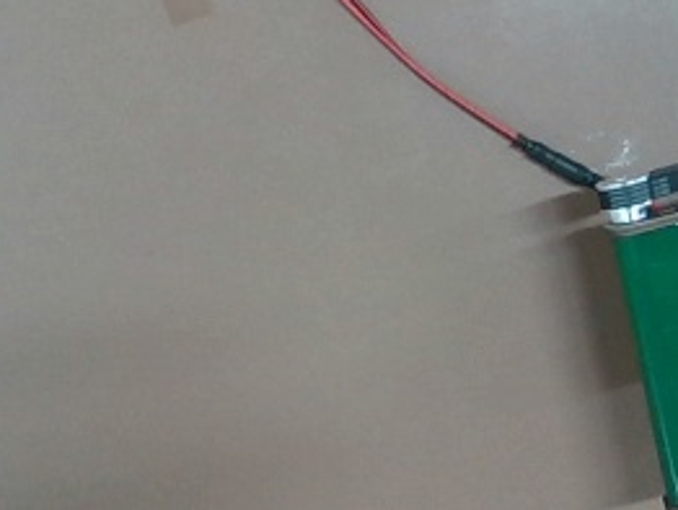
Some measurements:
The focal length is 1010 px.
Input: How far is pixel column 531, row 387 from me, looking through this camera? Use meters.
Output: It's 0.583 meters away.
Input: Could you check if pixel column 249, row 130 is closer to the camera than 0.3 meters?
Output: No.
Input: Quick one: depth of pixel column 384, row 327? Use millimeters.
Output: Roughly 577 millimeters from the viewpoint.
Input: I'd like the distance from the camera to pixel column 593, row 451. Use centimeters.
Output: About 58.9 centimeters from the camera.
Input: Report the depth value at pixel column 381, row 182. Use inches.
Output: Estimated at 22.2 inches.
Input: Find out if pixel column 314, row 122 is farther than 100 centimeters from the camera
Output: No.
